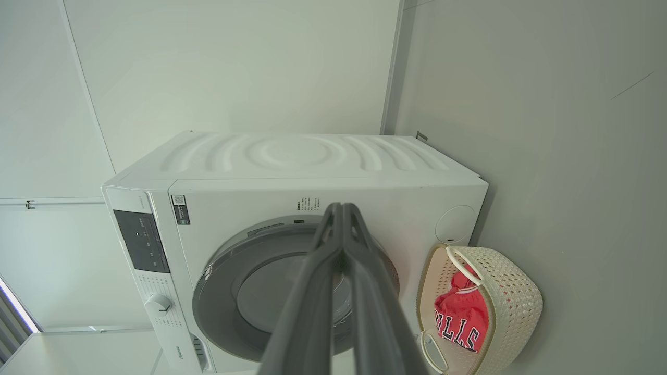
Query: Estimate the distance that separates pixel 603,337 and pixel 528,198.
(A) 253 mm
(B) 138 mm
Result: A
Query: How far does the camera sit from pixel 528,198?
(A) 491 mm
(B) 289 mm
Result: A
Query: Pixel 471,195 or pixel 84,342: which one is farther away from the camera?
(A) pixel 471,195
(B) pixel 84,342
Result: B
